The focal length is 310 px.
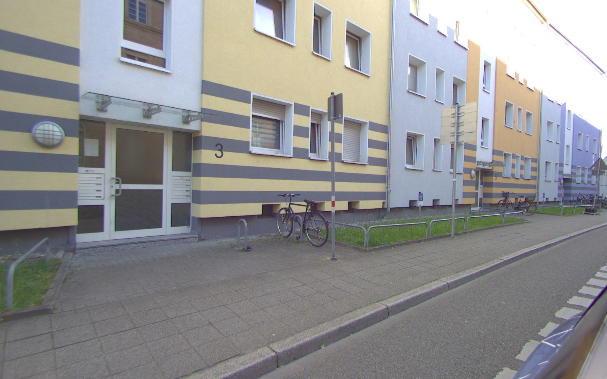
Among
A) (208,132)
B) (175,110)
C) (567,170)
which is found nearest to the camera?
(175,110)

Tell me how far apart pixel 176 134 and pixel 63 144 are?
6.67ft

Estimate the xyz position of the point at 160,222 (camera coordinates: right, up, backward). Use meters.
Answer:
(-2.85, -0.72, -6.44)

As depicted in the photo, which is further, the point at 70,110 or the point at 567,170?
the point at 567,170

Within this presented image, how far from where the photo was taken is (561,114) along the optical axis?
22963 millimetres

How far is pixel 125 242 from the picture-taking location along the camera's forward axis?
18.6ft

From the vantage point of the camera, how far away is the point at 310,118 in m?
8.47

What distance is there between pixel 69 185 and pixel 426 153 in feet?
37.7

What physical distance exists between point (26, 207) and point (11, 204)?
0.17 metres

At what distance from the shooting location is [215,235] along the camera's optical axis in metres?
6.93

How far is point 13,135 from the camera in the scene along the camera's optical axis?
460cm

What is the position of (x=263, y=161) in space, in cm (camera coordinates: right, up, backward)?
(-87, 55, -755)

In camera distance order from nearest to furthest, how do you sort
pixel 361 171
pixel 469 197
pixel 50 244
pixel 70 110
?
pixel 50 244 → pixel 70 110 → pixel 361 171 → pixel 469 197

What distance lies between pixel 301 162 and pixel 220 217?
2.60 m

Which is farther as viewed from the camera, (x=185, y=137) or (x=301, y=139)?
(x=301, y=139)

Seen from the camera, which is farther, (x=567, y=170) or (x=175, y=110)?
(x=567, y=170)

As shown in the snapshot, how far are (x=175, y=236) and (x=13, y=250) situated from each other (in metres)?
2.40

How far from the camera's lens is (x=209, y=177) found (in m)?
6.65

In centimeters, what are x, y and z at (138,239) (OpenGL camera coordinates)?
(-306, -98, -598)

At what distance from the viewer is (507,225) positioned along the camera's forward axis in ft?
35.8

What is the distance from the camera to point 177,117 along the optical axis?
624cm

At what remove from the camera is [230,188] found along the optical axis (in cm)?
698

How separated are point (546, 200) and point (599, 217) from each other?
5052mm
